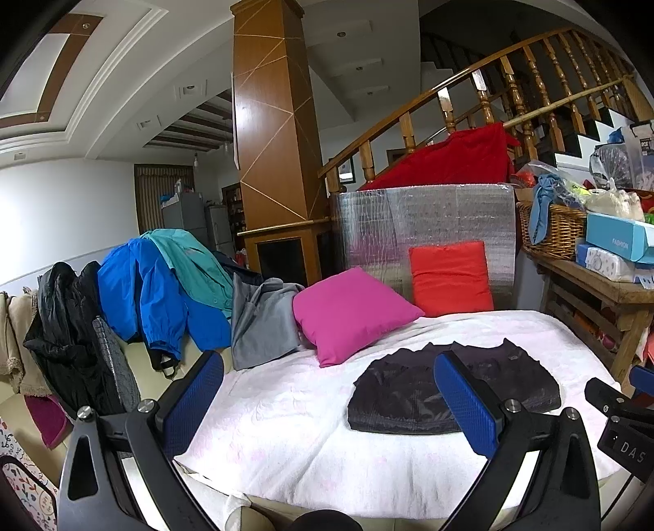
Relative to the camera, the surface at (447, 148) sits at a depth of 1.049 m.
Checking the surface at (142, 155) against the surface at (452, 142), the farther from the camera turns out to be the surface at (142, 155).
The estimated depth of the surface at (238, 115) from the camera is 1.103 m.
From the viewpoint, the surface at (226, 146) is farther than the surface at (506, 329) by approximately 3.250 m.
A straight line from the surface at (506, 329) to the surface at (142, 155) would be 4.593 m long.
The surface at (260, 210) is at a depth of 1.222 m.
